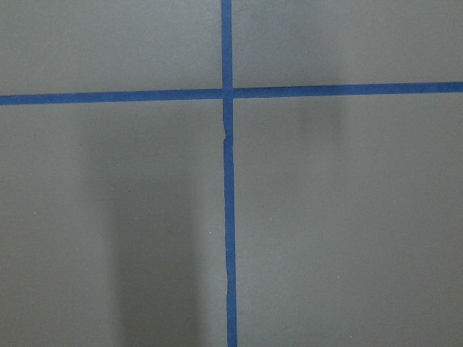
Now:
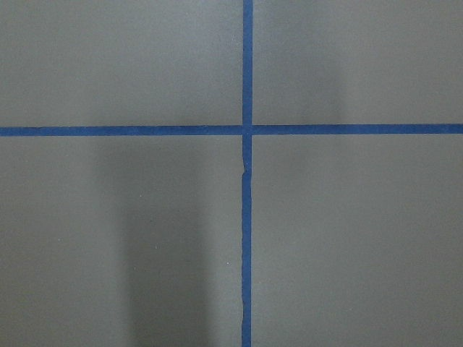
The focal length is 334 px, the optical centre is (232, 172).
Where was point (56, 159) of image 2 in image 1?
[30, 128]
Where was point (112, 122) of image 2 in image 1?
[86, 88]
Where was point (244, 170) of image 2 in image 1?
[226, 136]
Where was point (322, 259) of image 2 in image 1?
[308, 226]
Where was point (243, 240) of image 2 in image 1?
[226, 209]
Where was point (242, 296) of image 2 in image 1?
[226, 266]
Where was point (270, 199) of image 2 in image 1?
[253, 165]
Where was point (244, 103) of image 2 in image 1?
[223, 65]
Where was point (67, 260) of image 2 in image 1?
[44, 234]
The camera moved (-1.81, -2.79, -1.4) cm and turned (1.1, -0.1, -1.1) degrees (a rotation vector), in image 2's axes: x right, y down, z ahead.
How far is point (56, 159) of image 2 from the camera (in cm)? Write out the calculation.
In image 1: (30, 128)
Lens distortion: small
Corrected for the turn = (30, 128) rotated by (-1.1, 0.1, 1.1) degrees = (32, 131)
Disparity in y = 131 - 159 = -28 px
Pixels from centre = 131 - 172 = -41 px
Depth = (focal length · move down - pixels from centre · move ahead) / disparity = (334 · (-2.79) - (-41) · (-1.4)) / (-28) = (-931.86 - 57.4) / (-28) = -989.26 / (-28) = 35.3 cm
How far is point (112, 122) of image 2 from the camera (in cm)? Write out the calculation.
In image 1: (86, 88)
Lens distortion: small
Corrected for the turn = (86, 88) rotated by (-1.1, 0.1, 1.1) degrees = (89, 92)
Disparity in y = 92 - 122 = -30 px
Pixels from centre = 92 - 172 = -80 px
Depth = (focal length · move down - pixels from centre · move ahead) / disparity = (334 · (-2.79) - (-80) · (-1.4)) / (-30) = (-931.86 - 112) / (-30) = -1043.86 / (-30) = 34.8 cm
